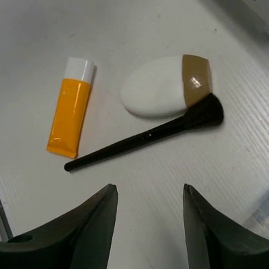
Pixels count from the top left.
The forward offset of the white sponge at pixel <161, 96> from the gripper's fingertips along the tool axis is 135 millimetres.
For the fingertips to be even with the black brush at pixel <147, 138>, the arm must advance 113 millimetres.
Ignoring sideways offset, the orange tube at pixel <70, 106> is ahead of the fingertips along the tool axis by 165 millimetres.
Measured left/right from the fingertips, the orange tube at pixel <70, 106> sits 100 millimetres to the left.
